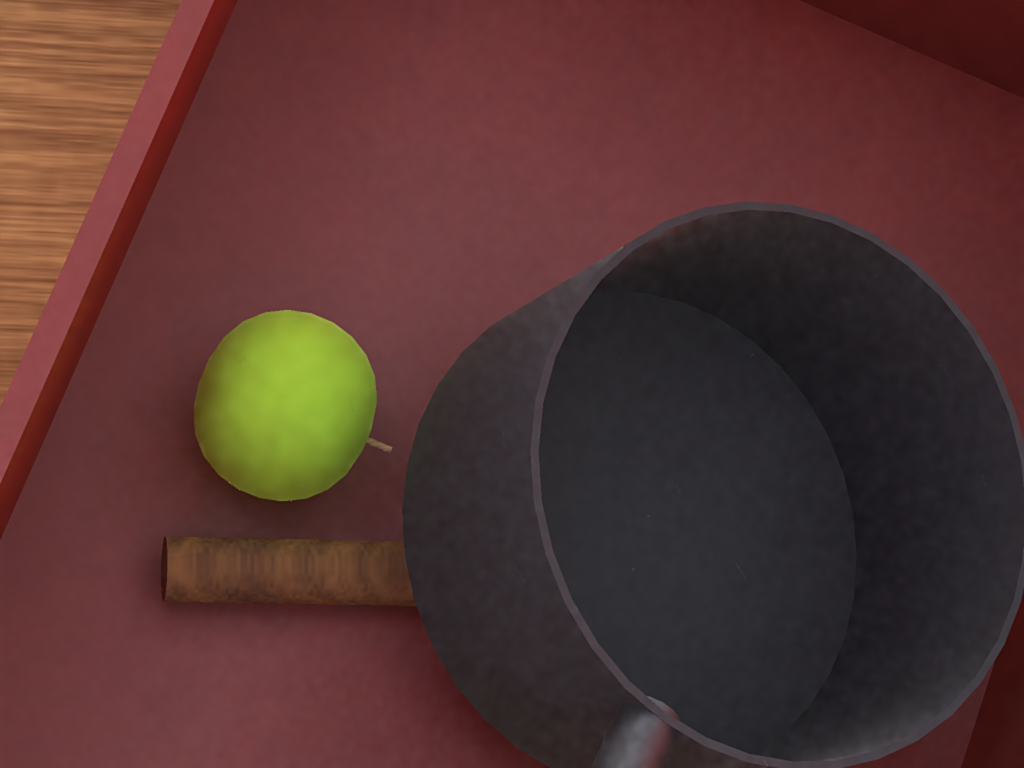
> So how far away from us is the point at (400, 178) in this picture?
126 centimetres
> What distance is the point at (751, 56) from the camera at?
130 centimetres
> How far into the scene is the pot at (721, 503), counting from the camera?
120 centimetres
